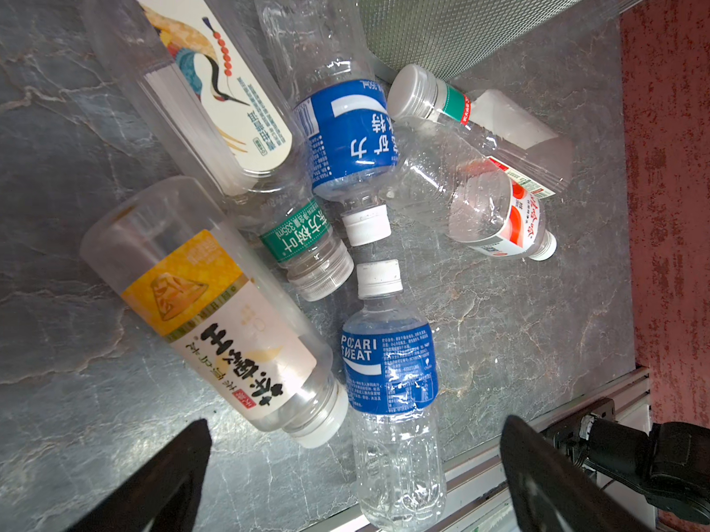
- From where this photo was taken, how far away is the yellow-label bottle near (218, 312)?
[A] 133 millimetres
[B] 225 millimetres
- [A] 133 millimetres
- closest to cam between the Pocari bottle near (389, 365) and the point at (260, 221)?
[A] the point at (260, 221)
[B] the Pocari bottle near (389, 365)
- [A] the point at (260, 221)
- The point at (57, 180) — depth?
[A] 149 millimetres
[B] 310 millimetres
- [A] 149 millimetres
- What's the depth of the point at (80, 362) in this frame?
[A] 88 millimetres
[B] 151 millimetres
- [B] 151 millimetres
- Please tell me the depth of the point at (282, 503) as seen from the camera.
[A] 323 millimetres
[B] 202 millimetres
[C] 127 millimetres
- [B] 202 millimetres
- Please tell me the depth of the point at (93, 298) as seen from the camera.
[A] 155 millimetres
[B] 253 millimetres
[C] 95 millimetres
- [A] 155 millimetres
- Is the gap between the camera and the point at (496, 84) smaller than 700 millimetres?
[A] Yes
[B] No
- [A] Yes
- How much distance separates the camera from the point at (223, 496)?
[A] 102 millimetres
[B] 331 millimetres
[C] 56 millimetres
[D] 183 millimetres
- [D] 183 millimetres
